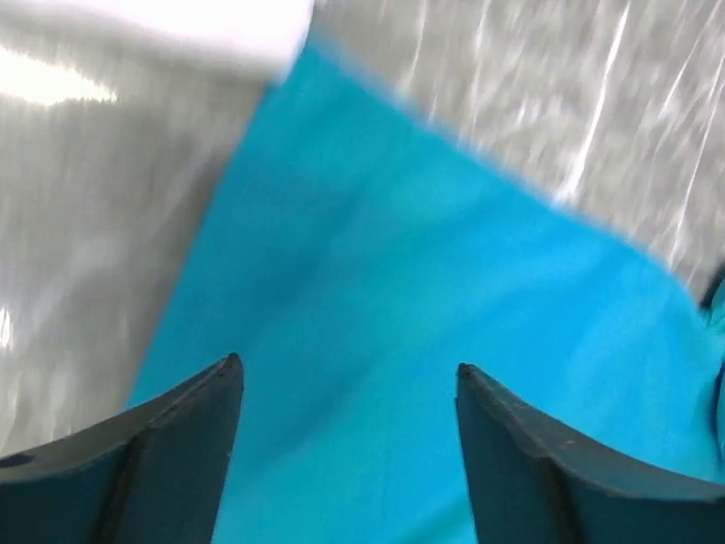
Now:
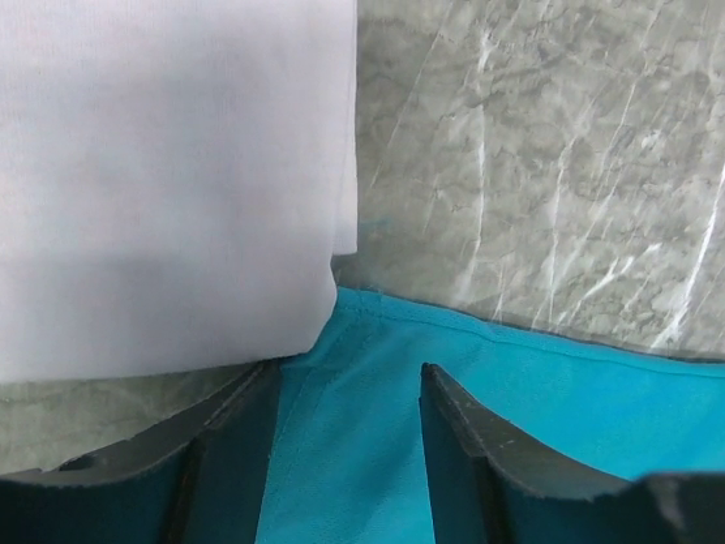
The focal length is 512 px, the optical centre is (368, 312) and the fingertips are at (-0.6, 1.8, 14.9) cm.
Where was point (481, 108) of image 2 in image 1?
out of view
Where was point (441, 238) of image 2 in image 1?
[393, 30]
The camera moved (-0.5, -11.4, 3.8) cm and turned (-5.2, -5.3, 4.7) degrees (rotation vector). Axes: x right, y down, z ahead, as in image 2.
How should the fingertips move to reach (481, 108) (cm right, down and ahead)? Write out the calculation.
Match in image 1: out of view, so can't triangulate
Depth by eye ≈ 15.3 cm
Right of the camera = (x - centre x) · depth / focal length = (481 - 368) · 15.3 / 512 = 3.4 cm
Down from the camera = (y - centre y) · depth / focal length = (108 - 312) · 15.3 / 512 = -6.1 cm
From the fingertips = (right, down, depth) - fingertips = (3.4, -6.1, 15.3) - (-0.6, 1.8, 14.9) = (4.0, -7.9, 0.4) cm
Between the fingers? no
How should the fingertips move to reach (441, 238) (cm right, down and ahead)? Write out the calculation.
Match in image 1: (393, 30)
Lens distortion: small
Without the rotation = (393, 30) rotated by (5.2, 5.3, -4.7) degrees = (417, -39)
Disparity in y = -39 - 238 = -277 px
Pixels from centre = -39 - 312 = -351 px
Depth = (focal length · move down - pixels from centre · move ahead) / disparity = (512 · (-11.4) - (-351) · 3.8) / (-277) = (-5836.8 - (-1333.8)) / (-277) = -4503 / (-277) = 16.3 cm
Right of the camera = (x - centre x) · depth / focal length = (441 - 368) · 16.3 / 512 = 2.3 cm
Down from the camera = (y - centre y) · depth / focal length = (238 - 312) · 16.3 / 512 = -2.4 cm
From the fingertips = (right, down, depth) - fingertips = (2.3, -2.4, 16.3) - (-0.6, 1.8, 14.9) = (2.9, -4.2, 1.4) cm
Between the fingers? no
